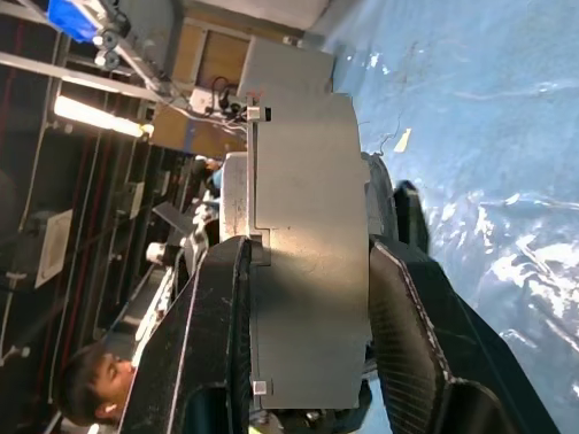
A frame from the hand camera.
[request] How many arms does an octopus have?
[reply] Eight arms
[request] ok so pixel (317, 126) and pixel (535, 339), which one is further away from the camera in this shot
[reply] pixel (535, 339)
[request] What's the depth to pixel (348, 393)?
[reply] 10.5 centimetres
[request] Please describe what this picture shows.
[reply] Two black gripper fingers hold a flat grey rectangular object beside a shiny blue surface, with a person and assorted equipment in the background.
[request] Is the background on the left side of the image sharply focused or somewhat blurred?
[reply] Somewhat blurred
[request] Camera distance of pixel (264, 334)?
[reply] 9.7 centimetres
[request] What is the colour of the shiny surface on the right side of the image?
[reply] Light blue
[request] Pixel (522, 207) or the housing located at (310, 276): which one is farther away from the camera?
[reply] pixel (522, 207)
